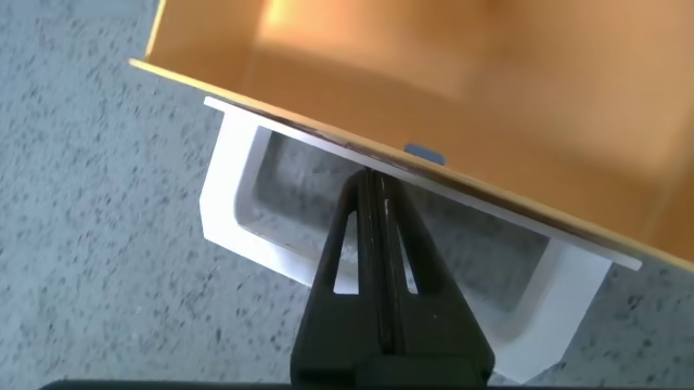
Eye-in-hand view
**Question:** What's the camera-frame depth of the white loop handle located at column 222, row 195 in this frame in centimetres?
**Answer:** 14.6 centimeters

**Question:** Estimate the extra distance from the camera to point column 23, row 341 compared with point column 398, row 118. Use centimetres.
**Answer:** 8.4 centimeters

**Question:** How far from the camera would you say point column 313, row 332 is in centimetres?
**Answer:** 7.2 centimeters

